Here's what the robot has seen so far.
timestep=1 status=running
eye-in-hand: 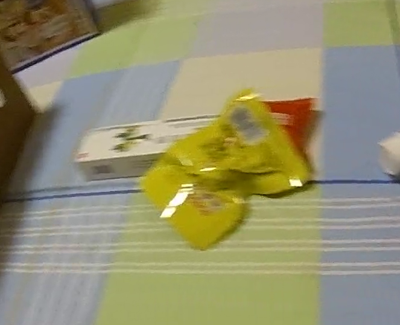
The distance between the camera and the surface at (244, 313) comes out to 27 cm.
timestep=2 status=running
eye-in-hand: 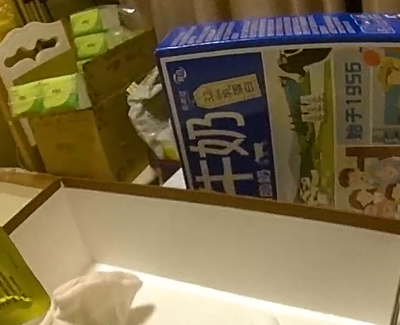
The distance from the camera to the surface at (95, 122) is 120 cm.
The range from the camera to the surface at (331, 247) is 34 cm.
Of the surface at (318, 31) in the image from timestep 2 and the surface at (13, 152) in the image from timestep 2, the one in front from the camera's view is the surface at (318, 31) in the image from timestep 2.
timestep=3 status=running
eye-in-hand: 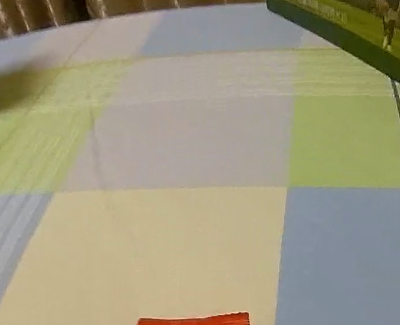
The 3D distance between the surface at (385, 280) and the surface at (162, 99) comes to 21 cm.
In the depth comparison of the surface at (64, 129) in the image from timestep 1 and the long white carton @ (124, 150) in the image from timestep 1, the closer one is the long white carton @ (124, 150) in the image from timestep 1.
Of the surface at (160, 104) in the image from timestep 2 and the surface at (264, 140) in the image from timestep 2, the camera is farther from the surface at (160, 104) in the image from timestep 2.
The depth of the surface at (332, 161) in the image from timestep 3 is 27 cm.
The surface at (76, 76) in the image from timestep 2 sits 113 cm from the camera.
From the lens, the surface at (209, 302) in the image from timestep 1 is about 28 cm away.
